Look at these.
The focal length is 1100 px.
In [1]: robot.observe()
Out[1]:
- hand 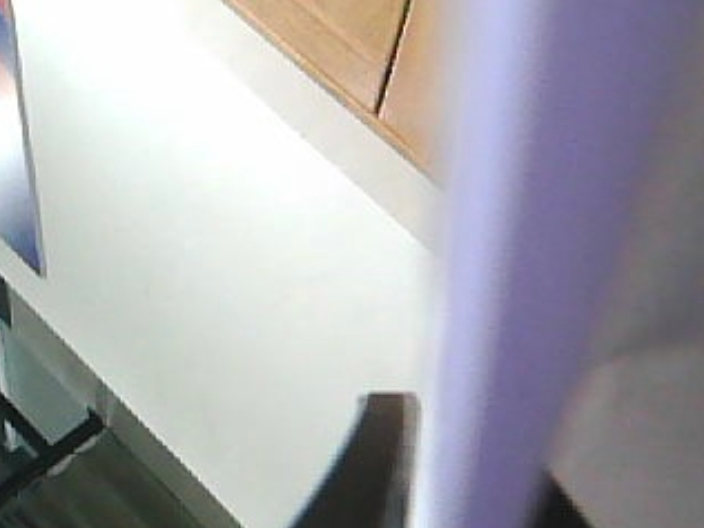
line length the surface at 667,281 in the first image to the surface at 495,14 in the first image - 12.9 cm
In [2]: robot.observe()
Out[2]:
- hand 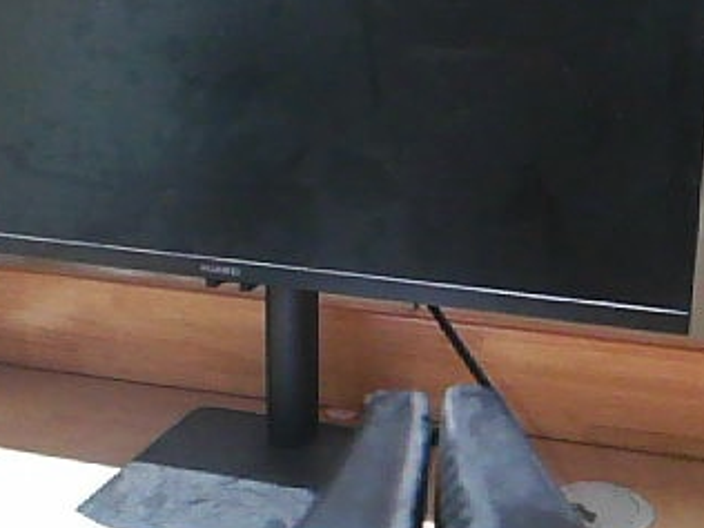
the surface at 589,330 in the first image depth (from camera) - 25.4 cm
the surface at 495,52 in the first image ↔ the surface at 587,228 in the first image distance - 13.4 cm
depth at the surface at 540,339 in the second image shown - 75.8 cm
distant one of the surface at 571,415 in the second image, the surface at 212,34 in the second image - the surface at 571,415 in the second image
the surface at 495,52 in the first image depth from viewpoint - 32.8 cm
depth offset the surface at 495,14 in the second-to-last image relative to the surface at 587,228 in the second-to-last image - 14.8 cm
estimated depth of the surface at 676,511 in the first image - 32.8 cm
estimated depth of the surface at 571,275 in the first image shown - 21.2 cm
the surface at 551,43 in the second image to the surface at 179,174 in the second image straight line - 23.7 cm
